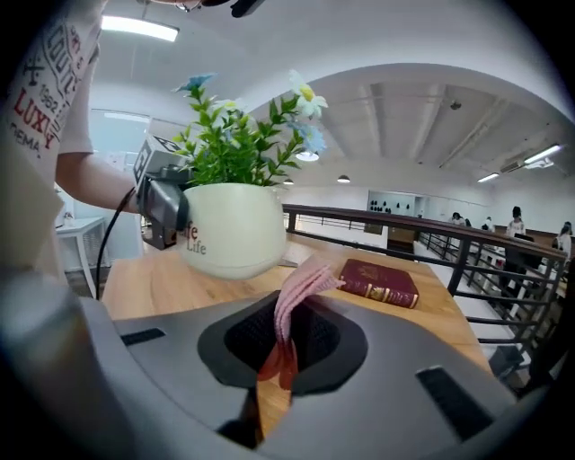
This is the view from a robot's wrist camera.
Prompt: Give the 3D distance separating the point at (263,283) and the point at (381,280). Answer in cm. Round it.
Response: Approximately 33 centimetres.

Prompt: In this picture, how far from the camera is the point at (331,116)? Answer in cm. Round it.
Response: Somewhere near 301 centimetres.

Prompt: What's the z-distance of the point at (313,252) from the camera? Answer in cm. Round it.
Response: The depth is 66 centimetres.

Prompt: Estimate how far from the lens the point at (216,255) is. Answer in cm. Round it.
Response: 10 centimetres or so.

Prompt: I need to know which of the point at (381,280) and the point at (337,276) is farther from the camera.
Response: It would be the point at (337,276).

